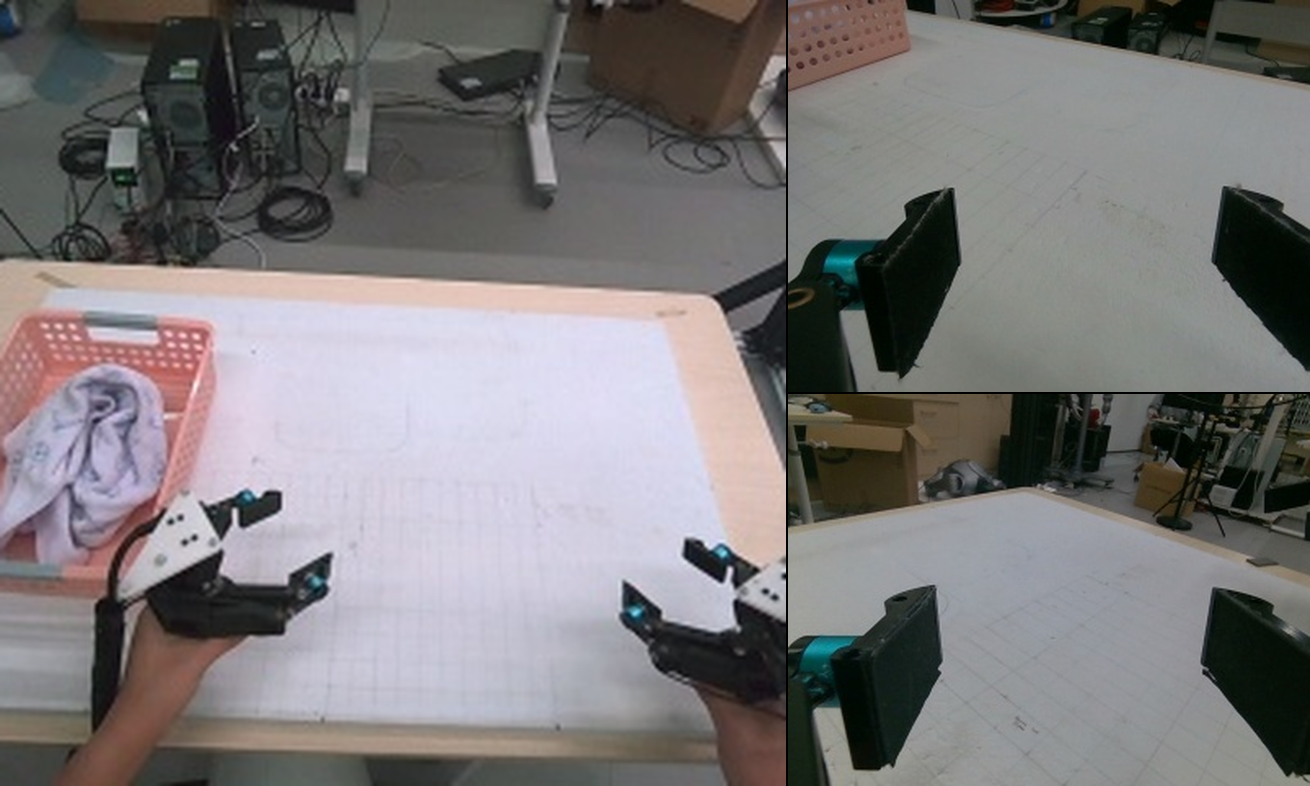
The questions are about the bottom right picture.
**Question:** Which one is less deep in the scene, the spot at pixel x=1050, y=584 or the spot at pixel x=958, y=608?
**Answer:** Looks like the spot at pixel x=958, y=608.

**Question:** Say the depth of the gridded white mat near x=1043, y=597. Measure in centimeters.
**Answer:** It's about 32.2 centimetres away.

**Question:** From this vantage point, how far off is the spot at pixel x=1129, y=508 (centimeters)?
**Answer:** Roughly 292.8 centimetres.

**Question:** Estimate, in the real 3D scene, the distance from the spot at pixel x=790, y=453 to the gridded white mat near x=1043, y=597. Measure in centimeters.
**Answer:** The distance is about 178.9 centimetres.

**Question:** please estimate depth for the spot at pixel x=1142, y=502
Measure in centimeters.
**Answer:** That's 303.0 centimetres.

**Question:** Which one is farther, camera-wise: the spot at pixel x=790, y=453 or the spot at pixel x=909, y=723?
**Answer:** The spot at pixel x=790, y=453, I'd say.

